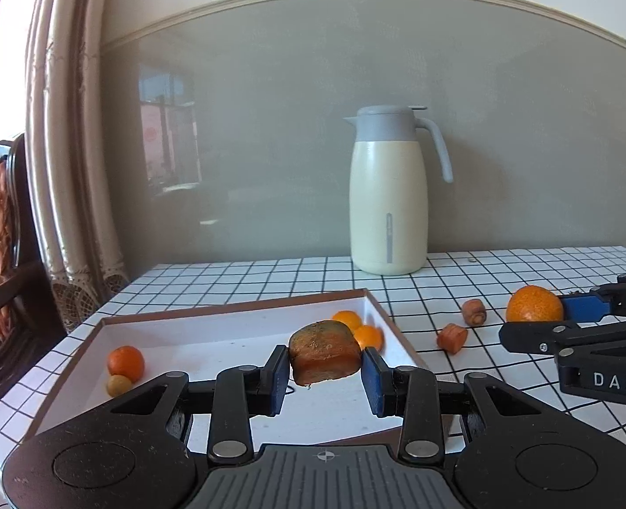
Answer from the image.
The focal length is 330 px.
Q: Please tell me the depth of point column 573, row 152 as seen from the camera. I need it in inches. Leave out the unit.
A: 21.1
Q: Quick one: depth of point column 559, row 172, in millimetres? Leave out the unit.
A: 556
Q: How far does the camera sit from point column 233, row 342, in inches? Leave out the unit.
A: 14.3
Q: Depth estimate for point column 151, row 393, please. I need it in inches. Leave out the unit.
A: 3.2
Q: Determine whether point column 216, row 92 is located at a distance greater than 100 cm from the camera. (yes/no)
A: No
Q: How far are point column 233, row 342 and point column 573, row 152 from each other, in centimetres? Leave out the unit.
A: 77.0
